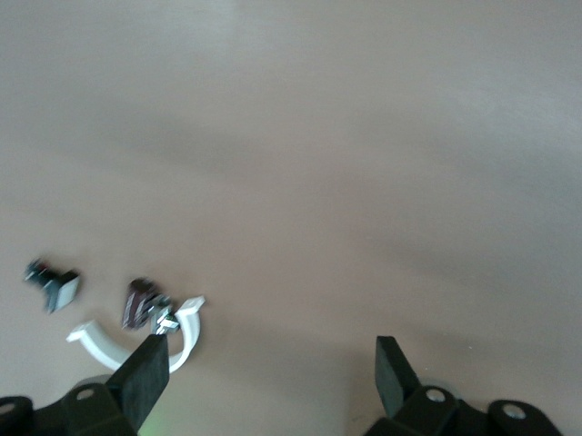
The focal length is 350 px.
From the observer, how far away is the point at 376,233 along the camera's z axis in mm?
371

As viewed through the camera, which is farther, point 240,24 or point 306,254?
point 306,254

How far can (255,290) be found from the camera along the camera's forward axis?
42.0cm

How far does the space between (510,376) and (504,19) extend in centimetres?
38.5

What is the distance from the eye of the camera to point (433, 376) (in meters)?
0.43

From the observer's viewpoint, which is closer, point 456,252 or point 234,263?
point 456,252

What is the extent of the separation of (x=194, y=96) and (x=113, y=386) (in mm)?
290

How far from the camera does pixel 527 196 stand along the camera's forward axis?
33.5cm

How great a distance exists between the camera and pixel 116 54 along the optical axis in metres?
0.34

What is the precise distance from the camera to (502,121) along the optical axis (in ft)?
1.03

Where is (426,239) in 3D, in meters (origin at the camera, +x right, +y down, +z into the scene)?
(0.137, 0.018, 0.366)

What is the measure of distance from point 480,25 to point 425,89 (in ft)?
0.20

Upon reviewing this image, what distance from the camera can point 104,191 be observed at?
39.6cm

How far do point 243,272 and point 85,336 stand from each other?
241mm

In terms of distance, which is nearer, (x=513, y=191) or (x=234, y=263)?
(x=513, y=191)

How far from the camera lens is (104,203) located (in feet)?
1.32

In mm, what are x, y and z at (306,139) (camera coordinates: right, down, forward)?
(13, -80, 343)
